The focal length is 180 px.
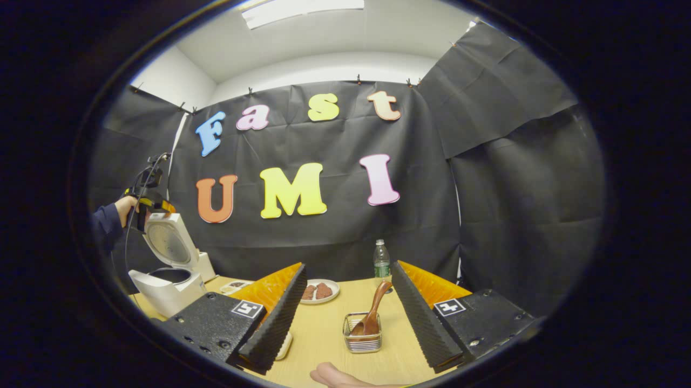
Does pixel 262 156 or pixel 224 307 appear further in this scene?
pixel 262 156

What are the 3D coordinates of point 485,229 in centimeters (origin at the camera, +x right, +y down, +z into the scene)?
(69.0, 18.2, 64.8)

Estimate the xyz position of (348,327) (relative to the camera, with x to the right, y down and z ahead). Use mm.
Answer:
(4, 339, 293)

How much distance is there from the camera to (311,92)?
982 millimetres

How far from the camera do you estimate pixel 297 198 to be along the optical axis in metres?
0.873

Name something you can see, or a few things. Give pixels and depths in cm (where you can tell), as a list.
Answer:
- white rice cooker (162, 291)
- water bottle (381, 261)
- small chopstick holder (363, 341)
- wooden spoon (372, 312): 31.0 cm

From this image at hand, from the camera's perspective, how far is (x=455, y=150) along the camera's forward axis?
2.644 feet

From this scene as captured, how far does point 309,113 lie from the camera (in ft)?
3.127

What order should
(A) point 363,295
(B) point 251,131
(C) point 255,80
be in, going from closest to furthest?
1. (A) point 363,295
2. (B) point 251,131
3. (C) point 255,80

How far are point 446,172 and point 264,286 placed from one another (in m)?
1.045

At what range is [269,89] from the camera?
0.949 meters

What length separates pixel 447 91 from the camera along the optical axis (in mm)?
746

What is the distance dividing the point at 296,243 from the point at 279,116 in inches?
34.52

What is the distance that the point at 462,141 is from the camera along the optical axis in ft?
2.436

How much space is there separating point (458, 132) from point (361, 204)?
71.2 centimetres

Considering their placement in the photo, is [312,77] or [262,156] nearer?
[262,156]

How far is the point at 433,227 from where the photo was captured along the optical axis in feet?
2.782

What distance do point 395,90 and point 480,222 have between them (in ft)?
3.778
